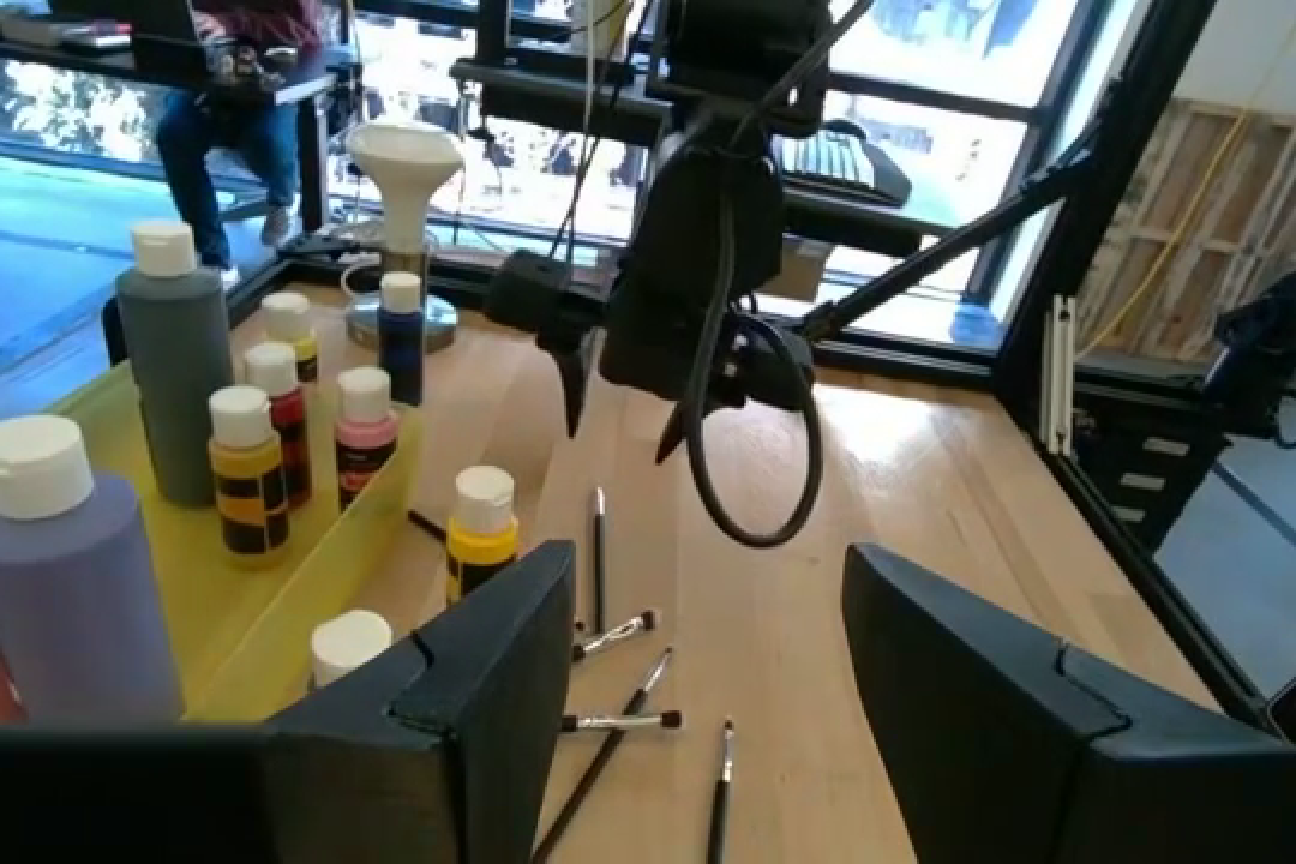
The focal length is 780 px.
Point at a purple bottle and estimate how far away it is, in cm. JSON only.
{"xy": [49, 541], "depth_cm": 23.7}
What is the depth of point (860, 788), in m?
0.370
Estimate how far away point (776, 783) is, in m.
0.366
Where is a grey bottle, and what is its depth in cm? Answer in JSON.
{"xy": [174, 310], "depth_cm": 39.8}
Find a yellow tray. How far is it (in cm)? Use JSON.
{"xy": [248, 687], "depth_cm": 31.3}
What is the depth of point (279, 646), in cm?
33.8
